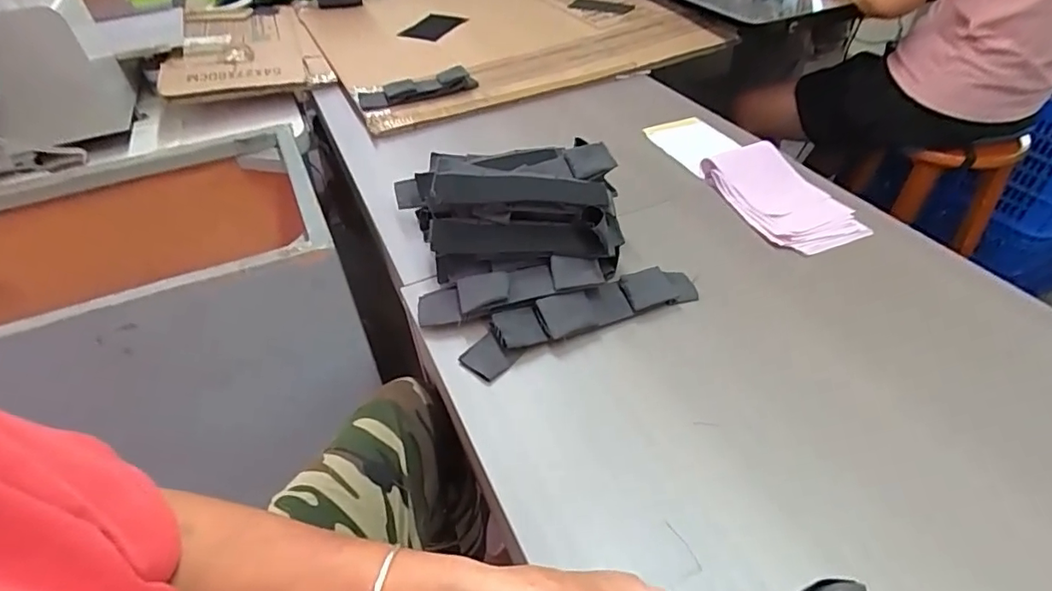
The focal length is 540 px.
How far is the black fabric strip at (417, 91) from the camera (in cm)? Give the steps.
Endpoints: (358, 104), (471, 75)
True size ≈ 20.7 cm
Size in pixels = √((471 − 358)² + (104 − 75)²) = 117 px
Distance from the camera = focal length × true size ÷ size in pixels = 540 × 20.7 ÷ 117 = 95.5 cm
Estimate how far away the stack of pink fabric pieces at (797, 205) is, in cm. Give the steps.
Endpoints: (700, 165), (871, 234)
True size ≈ 24.0 cm
Size in pixels = √((871 − 700)² + (234 − 165)²) = 184 px
Distance from the camera = focal length × true size ÷ size in pixels = 540 × 24.0 ÷ 184 = 70.4 cm
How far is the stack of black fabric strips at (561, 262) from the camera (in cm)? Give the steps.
Endpoints: (461, 365), (685, 274)
True size ≈ 27.8 cm
Size in pixels = √((685 − 461)² + (365 − 274)²) = 242 px
Distance from the camera = focal length × true size ÷ size in pixels = 540 × 27.8 ÷ 242 = 62.0 cm
